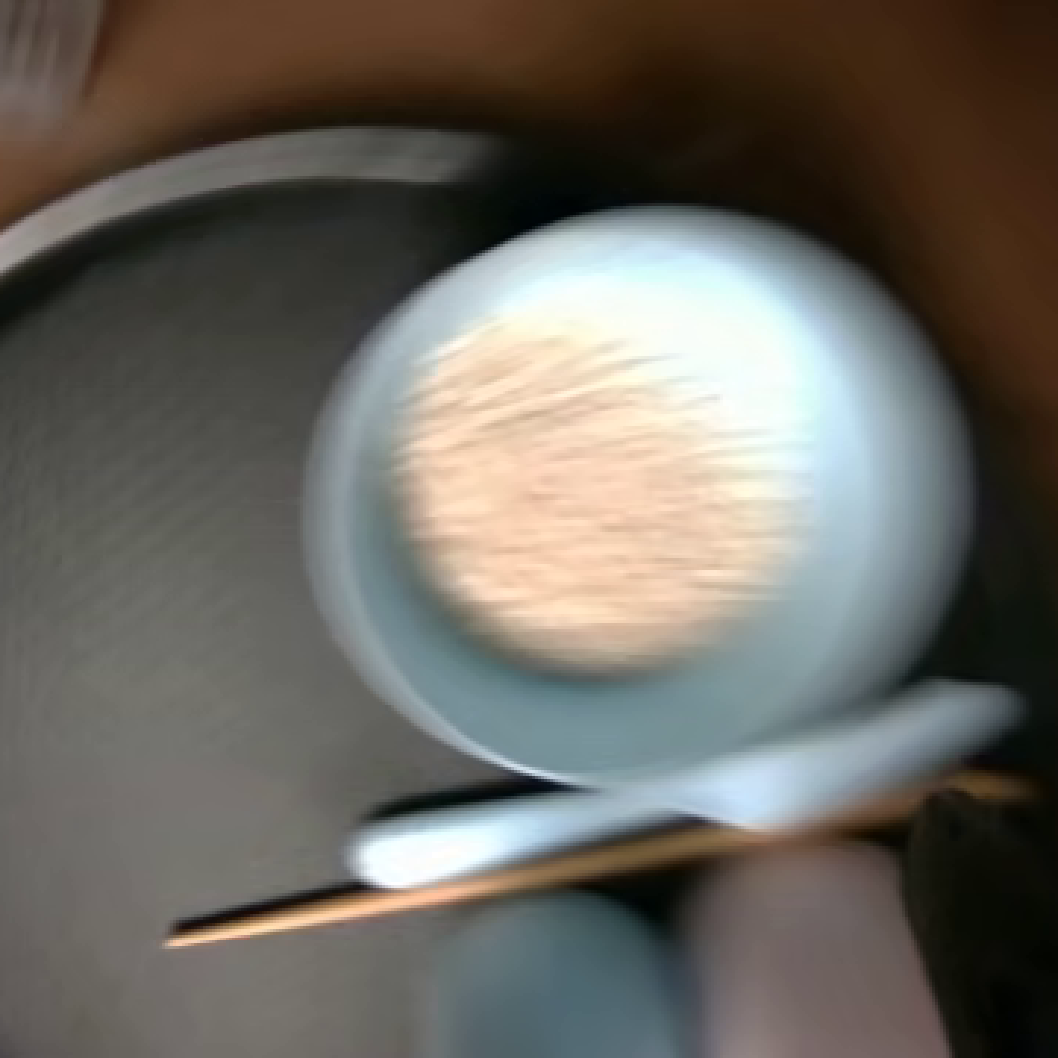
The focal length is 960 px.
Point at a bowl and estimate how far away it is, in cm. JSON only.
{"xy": [709, 265], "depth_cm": 20.4}
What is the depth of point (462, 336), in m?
0.216
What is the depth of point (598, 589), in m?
0.233
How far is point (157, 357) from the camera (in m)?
0.240
